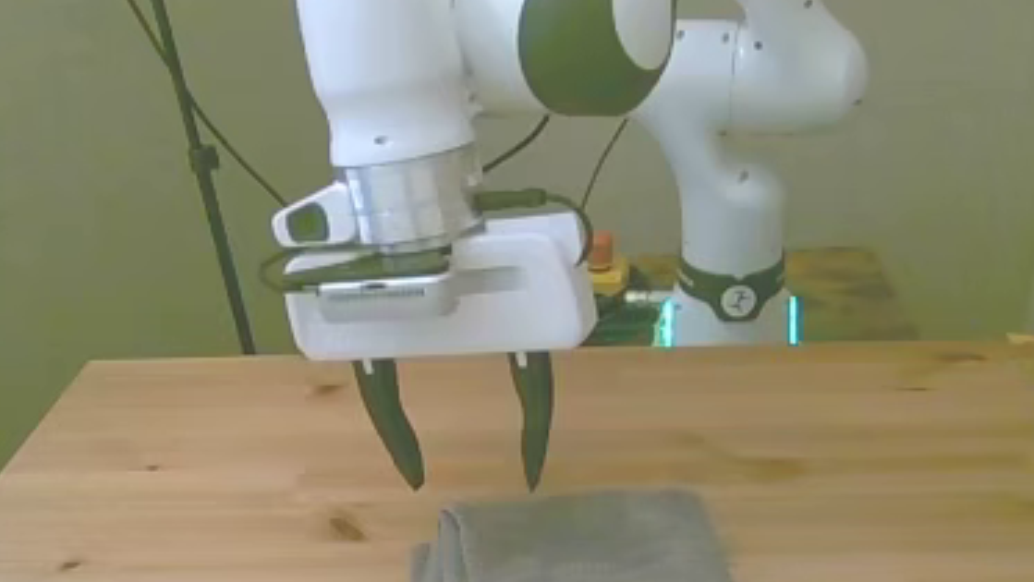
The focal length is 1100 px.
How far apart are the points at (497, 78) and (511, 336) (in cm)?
15.1
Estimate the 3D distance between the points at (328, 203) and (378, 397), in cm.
13.8
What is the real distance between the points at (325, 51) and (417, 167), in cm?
7.8
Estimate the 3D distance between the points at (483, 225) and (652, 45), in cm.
14.1
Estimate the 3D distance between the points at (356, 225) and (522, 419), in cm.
15.8
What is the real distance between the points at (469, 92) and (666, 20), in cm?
12.6
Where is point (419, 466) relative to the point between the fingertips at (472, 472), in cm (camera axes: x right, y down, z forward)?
-3.8, -0.3, 1.4
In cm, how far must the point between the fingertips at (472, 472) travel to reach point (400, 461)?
4.9
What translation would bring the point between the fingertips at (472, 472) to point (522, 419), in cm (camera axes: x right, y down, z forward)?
3.6, -3.5, -4.3
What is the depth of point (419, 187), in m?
0.624
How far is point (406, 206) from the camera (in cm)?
62.6
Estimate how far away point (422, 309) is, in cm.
67.8
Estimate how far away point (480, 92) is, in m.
0.662
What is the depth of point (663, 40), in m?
0.628
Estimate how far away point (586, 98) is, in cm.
62.1
